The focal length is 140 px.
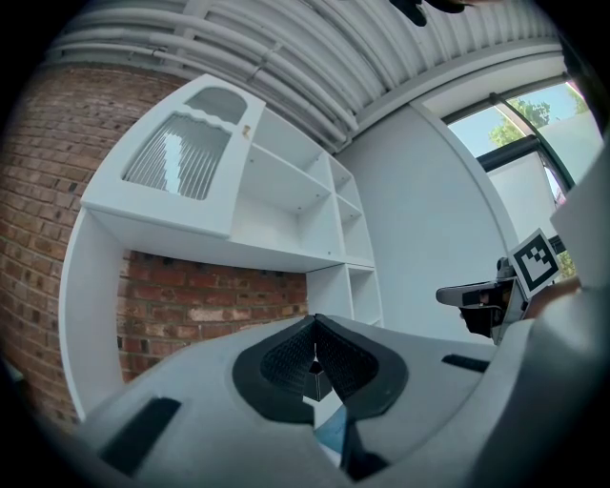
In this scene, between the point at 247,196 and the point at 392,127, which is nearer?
the point at 247,196

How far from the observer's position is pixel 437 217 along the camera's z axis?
717 mm

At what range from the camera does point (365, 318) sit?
0.662 metres

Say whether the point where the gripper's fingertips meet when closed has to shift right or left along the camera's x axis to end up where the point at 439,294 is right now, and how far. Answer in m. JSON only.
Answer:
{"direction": "right", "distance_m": 0.204}

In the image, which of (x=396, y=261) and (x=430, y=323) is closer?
(x=430, y=323)

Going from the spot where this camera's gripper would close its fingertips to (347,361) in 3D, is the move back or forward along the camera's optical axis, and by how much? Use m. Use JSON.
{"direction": "back", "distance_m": 0.043}

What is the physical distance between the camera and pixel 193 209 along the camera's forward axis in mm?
213

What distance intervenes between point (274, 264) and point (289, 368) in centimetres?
41.2

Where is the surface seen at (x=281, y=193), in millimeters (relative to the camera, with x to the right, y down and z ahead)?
(-116, -221, 596)

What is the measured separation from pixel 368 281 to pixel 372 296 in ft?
0.261

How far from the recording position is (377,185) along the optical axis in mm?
1076

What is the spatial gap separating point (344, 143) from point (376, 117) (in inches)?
17.70

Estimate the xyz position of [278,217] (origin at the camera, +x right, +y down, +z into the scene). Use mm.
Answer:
(-141, -126, 672)

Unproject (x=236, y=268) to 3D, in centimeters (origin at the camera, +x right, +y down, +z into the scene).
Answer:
(-28.5, 9.6, 53.5)

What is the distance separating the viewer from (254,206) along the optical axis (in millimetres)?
597

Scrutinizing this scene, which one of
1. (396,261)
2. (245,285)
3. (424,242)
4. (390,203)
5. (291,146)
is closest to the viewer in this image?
(245,285)

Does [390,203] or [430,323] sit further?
[390,203]

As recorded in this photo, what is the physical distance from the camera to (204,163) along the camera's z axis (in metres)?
0.247

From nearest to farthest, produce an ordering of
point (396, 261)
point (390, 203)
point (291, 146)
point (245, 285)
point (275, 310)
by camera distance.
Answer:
1. point (245, 285)
2. point (275, 310)
3. point (291, 146)
4. point (396, 261)
5. point (390, 203)

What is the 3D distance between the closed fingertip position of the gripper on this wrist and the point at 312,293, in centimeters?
53.1

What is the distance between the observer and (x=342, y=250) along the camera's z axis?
0.536 metres

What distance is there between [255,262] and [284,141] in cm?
61.9

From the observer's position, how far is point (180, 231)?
0.671 ft

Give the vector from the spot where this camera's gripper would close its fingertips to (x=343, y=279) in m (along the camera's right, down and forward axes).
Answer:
(0.121, 0.078, 0.405)

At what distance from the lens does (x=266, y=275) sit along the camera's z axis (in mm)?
614

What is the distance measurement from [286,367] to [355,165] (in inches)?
61.28

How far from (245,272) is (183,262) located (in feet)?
0.772
